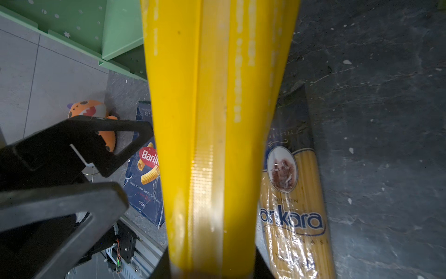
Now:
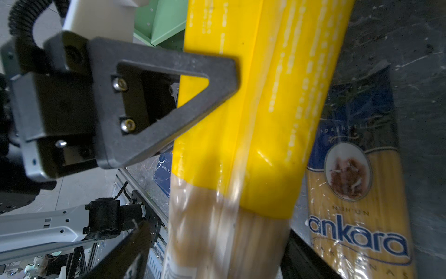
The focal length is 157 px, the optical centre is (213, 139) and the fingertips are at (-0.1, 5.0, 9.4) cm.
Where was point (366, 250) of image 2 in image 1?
[297, 228]
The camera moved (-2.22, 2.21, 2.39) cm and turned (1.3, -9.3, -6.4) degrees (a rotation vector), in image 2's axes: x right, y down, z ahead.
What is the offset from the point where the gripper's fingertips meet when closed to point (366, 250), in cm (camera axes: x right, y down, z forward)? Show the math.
Same point in image 1: (297, 228)
Lens distortion: small
Without the rotation = (297, 228) rotated by (-1.3, 9.3, 6.4) degrees = (322, 254)
Shift in x = 322 - 366 = -44 px
Pixels from centre = 322 - 213 = 109 px
Depth = (focal length × move right - pixels from centre × move ahead) / shift = (157 × (-2.22) - 109 × 2.39) / (-44) = (-348.54 - 260.51) / (-44) = -609.05 / (-44) = 13.8 cm
Right of the camera ≈ 13.5 cm
Down from the camera ≈ 9.1 cm
Offset = (right, down, depth) - fingertips = (13.5, 9.1, 13.8) - (-0.1, 5.0, 9.4) = (13.6, 4.1, 4.4) cm
Would closing now pinch that exact spot? no
